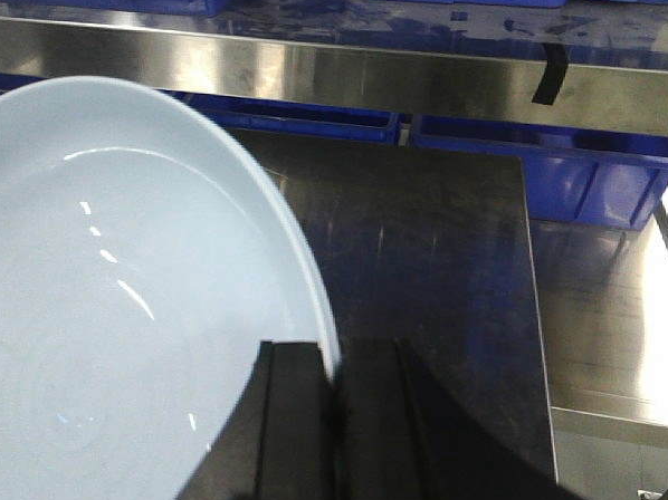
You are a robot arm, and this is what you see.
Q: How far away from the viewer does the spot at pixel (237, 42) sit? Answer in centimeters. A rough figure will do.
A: Approximately 50cm.
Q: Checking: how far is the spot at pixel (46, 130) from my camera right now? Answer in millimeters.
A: Close to 165mm.
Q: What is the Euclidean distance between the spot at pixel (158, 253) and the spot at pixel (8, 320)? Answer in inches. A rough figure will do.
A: Straight line: 2in.
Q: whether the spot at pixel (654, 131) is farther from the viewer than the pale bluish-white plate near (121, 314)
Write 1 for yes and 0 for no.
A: 1
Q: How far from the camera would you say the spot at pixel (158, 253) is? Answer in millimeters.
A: Roughly 166mm.
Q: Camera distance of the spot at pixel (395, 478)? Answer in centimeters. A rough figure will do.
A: Roughly 8cm.
